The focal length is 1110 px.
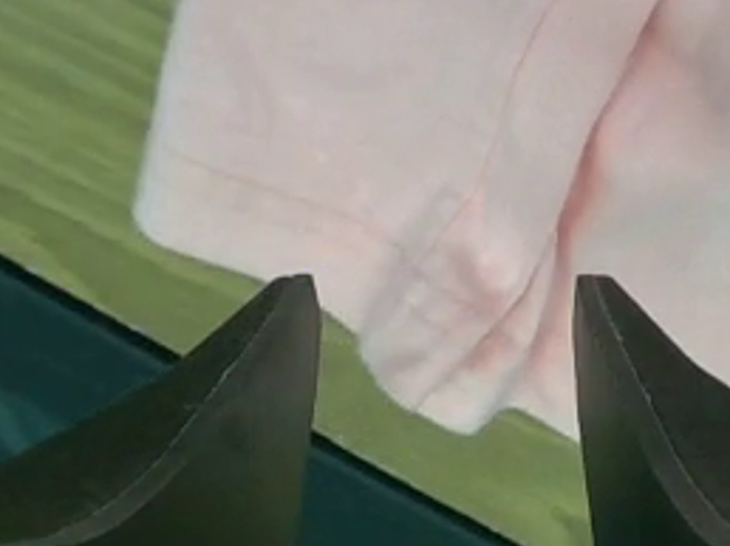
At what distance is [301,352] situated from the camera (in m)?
0.14

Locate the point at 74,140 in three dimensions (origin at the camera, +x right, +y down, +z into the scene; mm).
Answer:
(-74, -35, 294)

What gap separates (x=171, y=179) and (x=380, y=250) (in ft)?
0.19

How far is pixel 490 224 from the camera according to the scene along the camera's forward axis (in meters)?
0.24

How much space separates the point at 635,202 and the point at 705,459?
16.0 cm

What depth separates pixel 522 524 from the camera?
0.968ft

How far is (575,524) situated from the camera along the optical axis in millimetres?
289

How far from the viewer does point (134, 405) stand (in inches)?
4.10

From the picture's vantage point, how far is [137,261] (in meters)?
0.30

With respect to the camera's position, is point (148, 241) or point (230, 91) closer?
point (230, 91)

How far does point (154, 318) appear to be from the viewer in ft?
1.02

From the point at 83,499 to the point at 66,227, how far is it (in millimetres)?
236

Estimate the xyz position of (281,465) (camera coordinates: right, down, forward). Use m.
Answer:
(-0.009, 0.021, 0.128)

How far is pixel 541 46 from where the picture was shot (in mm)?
231

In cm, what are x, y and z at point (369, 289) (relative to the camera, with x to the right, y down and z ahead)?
(0.2, 0.4, 27.0)

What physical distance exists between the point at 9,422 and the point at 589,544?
0.18 m

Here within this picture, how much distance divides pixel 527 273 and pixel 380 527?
10.5 cm

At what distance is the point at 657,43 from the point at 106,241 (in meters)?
0.16

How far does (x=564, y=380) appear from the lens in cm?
26.5
